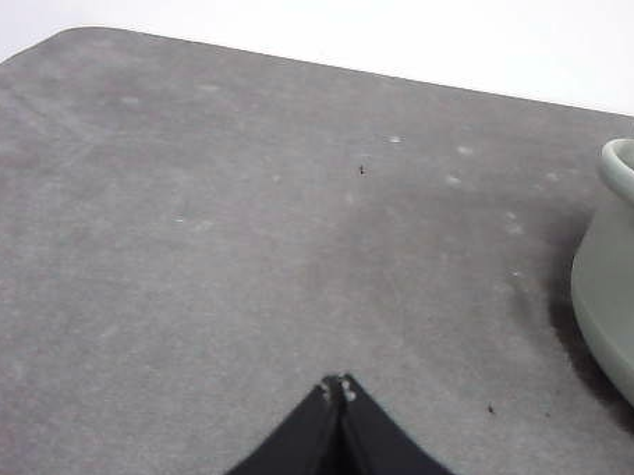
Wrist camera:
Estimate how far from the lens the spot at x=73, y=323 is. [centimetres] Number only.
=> 31.4
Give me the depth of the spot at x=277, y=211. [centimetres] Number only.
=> 44.1
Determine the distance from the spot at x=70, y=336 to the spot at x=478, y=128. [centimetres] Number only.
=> 46.8
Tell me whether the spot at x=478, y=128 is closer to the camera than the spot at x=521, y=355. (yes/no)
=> no
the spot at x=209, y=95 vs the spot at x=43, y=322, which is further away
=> spot at x=209, y=95
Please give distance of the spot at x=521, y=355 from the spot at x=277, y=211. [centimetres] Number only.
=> 19.1
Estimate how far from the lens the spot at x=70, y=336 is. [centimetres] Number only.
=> 30.7
